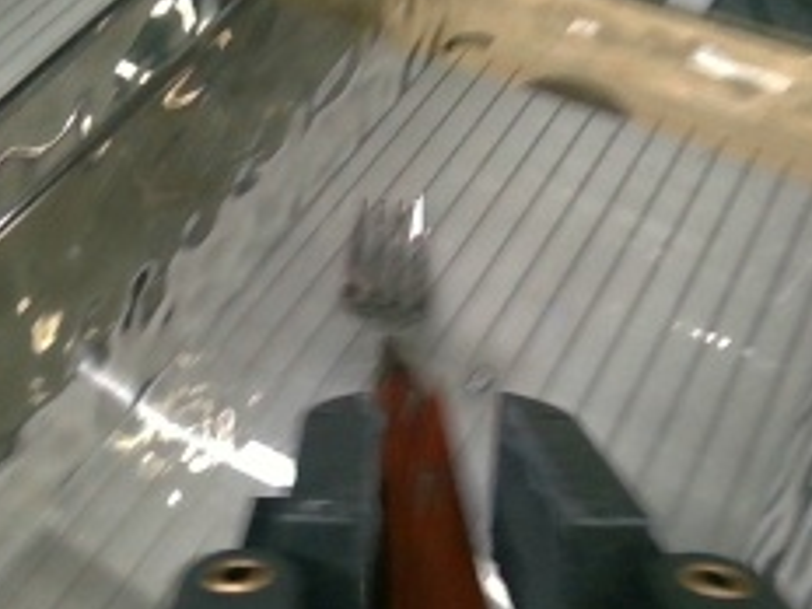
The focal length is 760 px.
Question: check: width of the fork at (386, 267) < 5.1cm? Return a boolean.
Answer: true

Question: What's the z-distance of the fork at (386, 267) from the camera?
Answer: 220mm

